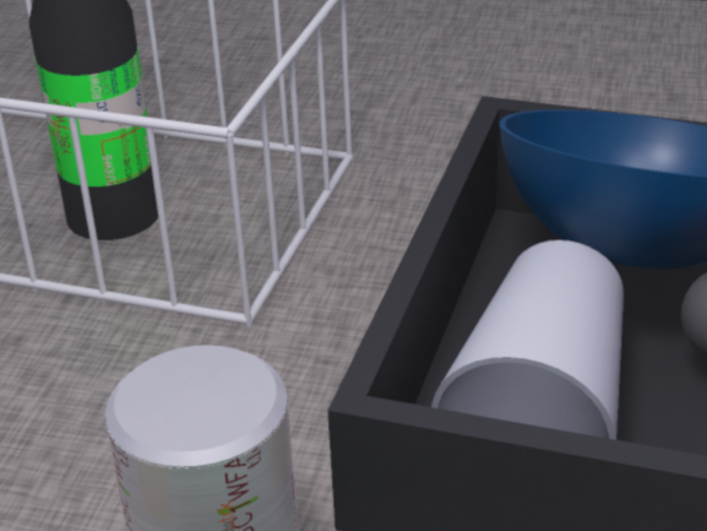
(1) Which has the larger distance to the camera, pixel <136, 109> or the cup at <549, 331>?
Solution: Pixel <136, 109>
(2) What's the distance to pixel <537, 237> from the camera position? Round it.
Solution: 32 inches
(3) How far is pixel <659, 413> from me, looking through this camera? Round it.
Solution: 27 inches
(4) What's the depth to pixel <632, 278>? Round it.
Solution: 31 inches
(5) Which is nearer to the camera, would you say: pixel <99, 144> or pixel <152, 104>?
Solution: Pixel <99, 144>
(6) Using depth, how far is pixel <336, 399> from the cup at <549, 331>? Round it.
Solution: 4 inches
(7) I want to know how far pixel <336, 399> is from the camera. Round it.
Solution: 23 inches
